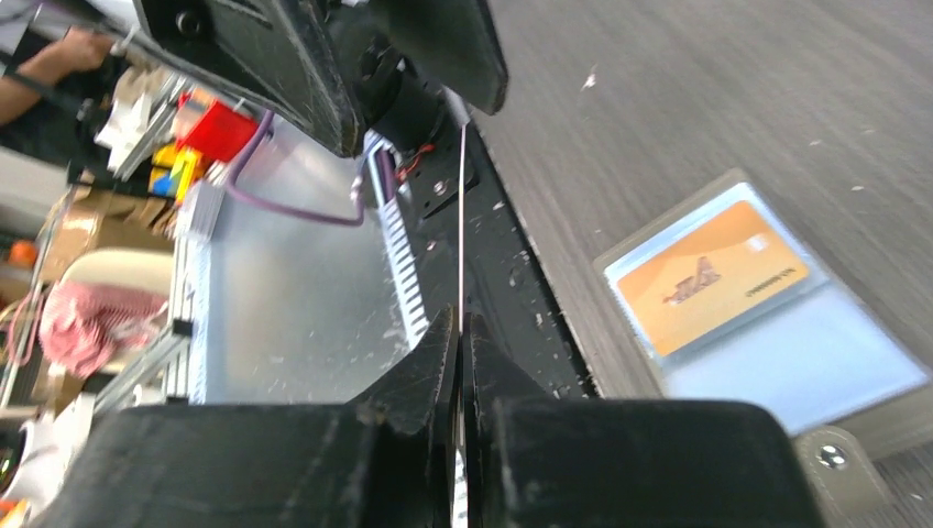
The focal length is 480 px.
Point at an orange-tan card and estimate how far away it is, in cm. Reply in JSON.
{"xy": [730, 264], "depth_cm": 25.7}
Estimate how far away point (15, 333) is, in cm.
273.6
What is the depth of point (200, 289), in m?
0.696
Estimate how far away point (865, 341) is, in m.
0.202
